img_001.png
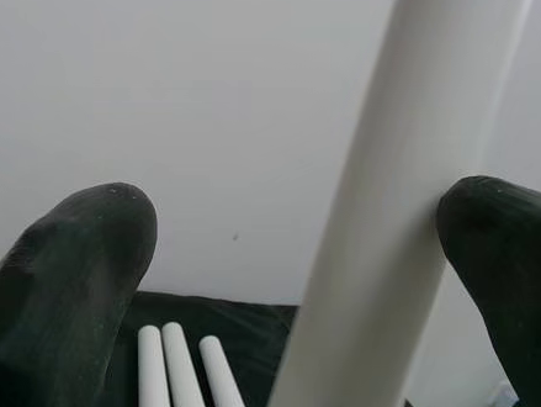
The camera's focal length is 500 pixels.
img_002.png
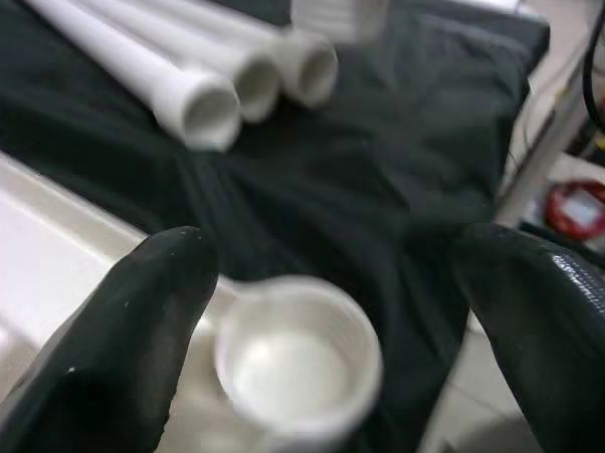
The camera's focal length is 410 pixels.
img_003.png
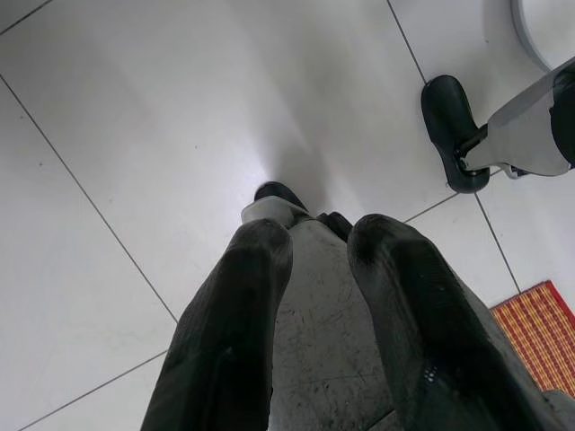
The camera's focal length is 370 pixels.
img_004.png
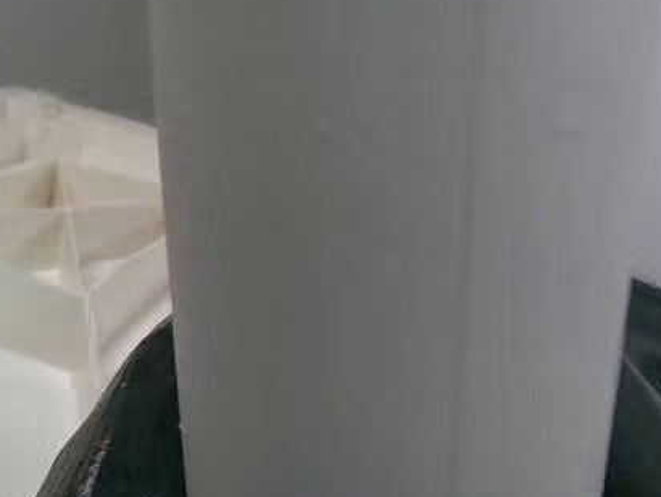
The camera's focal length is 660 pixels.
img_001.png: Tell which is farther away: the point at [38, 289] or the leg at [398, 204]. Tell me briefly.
I think the leg at [398, 204].

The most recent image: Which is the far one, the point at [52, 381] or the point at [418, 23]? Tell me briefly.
The point at [52, 381] is the more distant one.

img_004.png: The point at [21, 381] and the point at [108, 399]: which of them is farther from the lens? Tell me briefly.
I think the point at [21, 381].

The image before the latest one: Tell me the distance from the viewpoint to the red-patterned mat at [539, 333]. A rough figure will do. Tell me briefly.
69 cm or so.

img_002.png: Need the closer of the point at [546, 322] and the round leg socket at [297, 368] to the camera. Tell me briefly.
Going with the point at [546, 322].

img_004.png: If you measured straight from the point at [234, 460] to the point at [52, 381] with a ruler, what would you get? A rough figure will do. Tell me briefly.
About 23 cm.

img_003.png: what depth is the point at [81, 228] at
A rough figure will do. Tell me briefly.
62 cm from the camera.

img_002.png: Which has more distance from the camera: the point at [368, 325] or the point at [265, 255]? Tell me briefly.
The point at [265, 255], by depth.

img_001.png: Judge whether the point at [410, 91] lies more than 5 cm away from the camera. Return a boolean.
True

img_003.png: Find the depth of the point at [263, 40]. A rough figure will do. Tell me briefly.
About 56 cm.

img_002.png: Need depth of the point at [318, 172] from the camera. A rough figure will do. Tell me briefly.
The depth is 28 cm.

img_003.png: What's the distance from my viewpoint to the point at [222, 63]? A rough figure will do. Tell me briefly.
About 57 cm.

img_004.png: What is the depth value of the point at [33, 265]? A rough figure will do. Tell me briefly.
It's 34 cm away.

